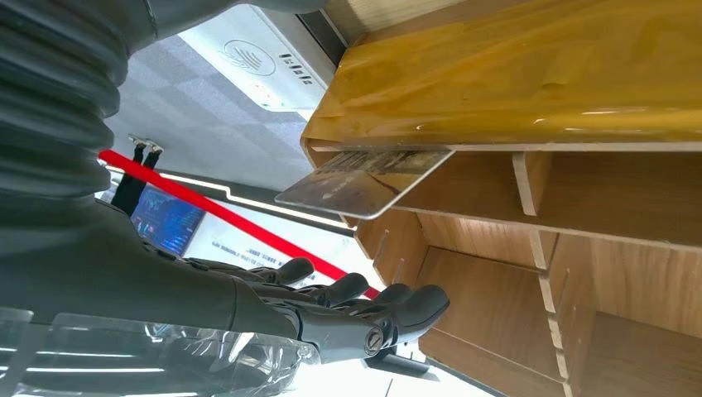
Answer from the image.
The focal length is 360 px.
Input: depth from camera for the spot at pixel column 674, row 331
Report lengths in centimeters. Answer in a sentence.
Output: The spot at pixel column 674, row 331 appears at a camera distance of 17.2 cm.
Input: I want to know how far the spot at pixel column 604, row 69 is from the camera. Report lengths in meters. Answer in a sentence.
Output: In this image, the depth of the spot at pixel column 604, row 69 is roughly 0.091 m.
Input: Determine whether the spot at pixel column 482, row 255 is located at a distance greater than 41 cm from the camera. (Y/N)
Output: N.
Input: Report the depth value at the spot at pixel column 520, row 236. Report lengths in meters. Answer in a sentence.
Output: The distance from the camera to the spot at pixel column 520, row 236 is 0.193 m.
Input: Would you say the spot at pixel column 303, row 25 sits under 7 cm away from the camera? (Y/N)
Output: N.
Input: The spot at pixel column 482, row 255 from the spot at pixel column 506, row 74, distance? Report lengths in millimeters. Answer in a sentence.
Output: The Euclidean distance from the spot at pixel column 482, row 255 to the spot at pixel column 506, row 74 measures 138 mm.
